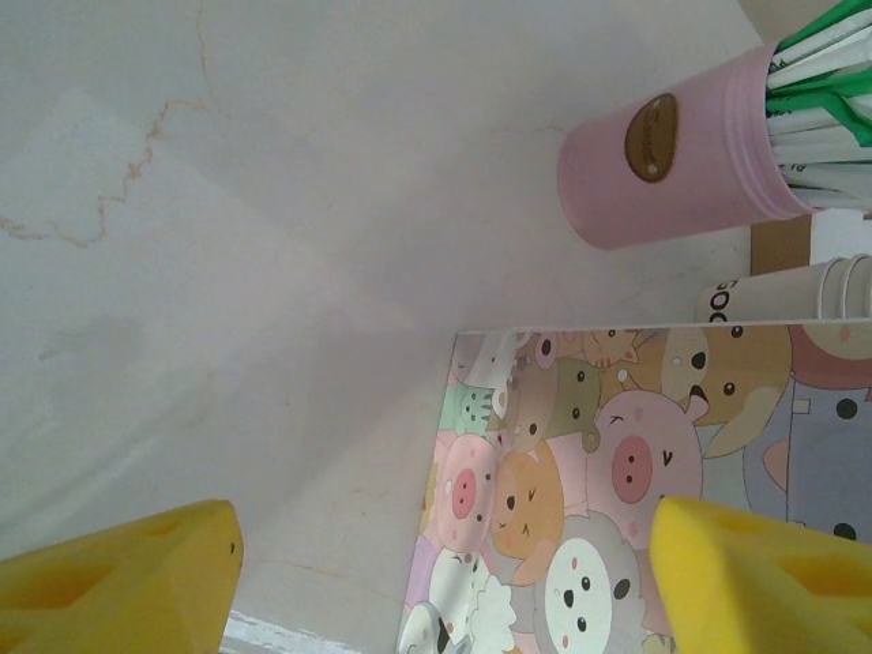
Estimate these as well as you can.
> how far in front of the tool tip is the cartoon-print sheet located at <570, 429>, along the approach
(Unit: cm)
13.3 cm in the pointing direction.
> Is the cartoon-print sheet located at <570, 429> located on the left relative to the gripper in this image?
nope
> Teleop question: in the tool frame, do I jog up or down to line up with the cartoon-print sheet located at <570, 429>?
It's down.
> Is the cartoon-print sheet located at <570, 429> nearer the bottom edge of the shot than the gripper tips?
Nope.
